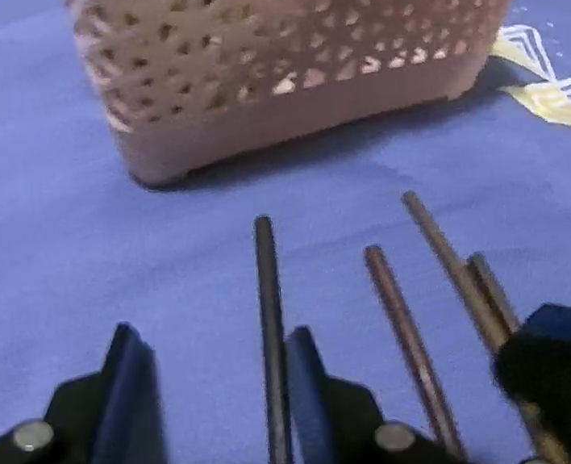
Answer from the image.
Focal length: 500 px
<question>Which is at less depth: the spot at pixel [56, 37] or the spot at pixel [35, 382]?</question>
<answer>In this photo, of the spot at pixel [56, 37] and the spot at pixel [35, 382], the one closer to the camera is the spot at pixel [35, 382].</answer>
<question>Need to know if the spot at pixel [431, 337] is further from the camera than the spot at pixel [384, 155]. Answer yes or no.</question>
<answer>No.</answer>
<question>Is the camera closer to the black chopstick seen at [268, 315] than to the spot at pixel [390, 181]? Answer yes or no. Don't guess: give "missing" if it isn't shown.</question>
<answer>Yes.</answer>
